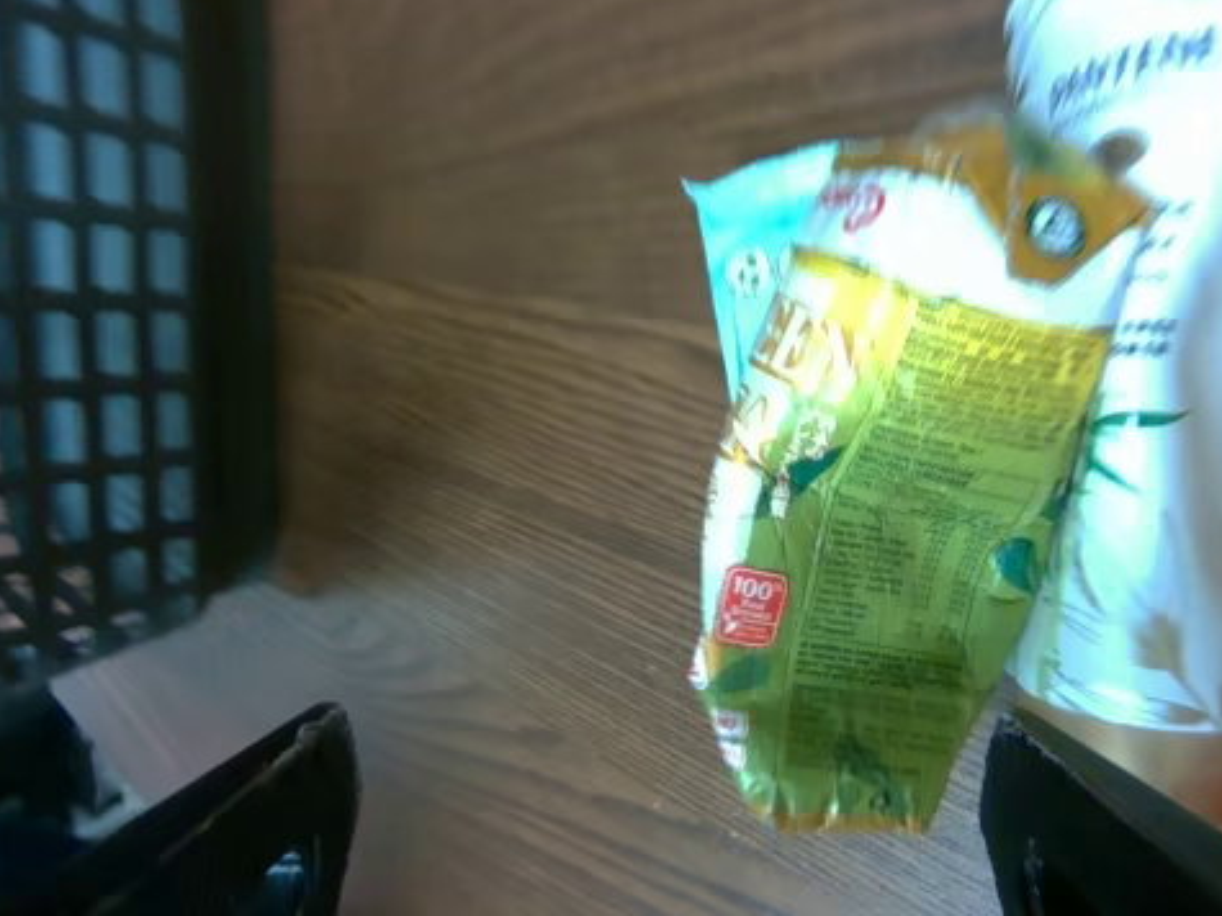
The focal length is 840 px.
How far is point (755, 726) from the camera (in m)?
0.156
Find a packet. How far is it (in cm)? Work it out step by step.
Position in the image: (927, 358)
Endpoints: (785, 826), (998, 119)
Size in pixels = √((998 - 785)² + (826 - 119)²) = 738 px
Actual size ≈ 12.9 cm
Depth = focal length · actual size / size in pixels = 840 · 12.9 / 738 = 14.7 cm
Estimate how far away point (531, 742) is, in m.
0.328
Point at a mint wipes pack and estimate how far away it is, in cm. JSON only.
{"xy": [757, 204], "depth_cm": 21.5}
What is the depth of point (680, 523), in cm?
27.0
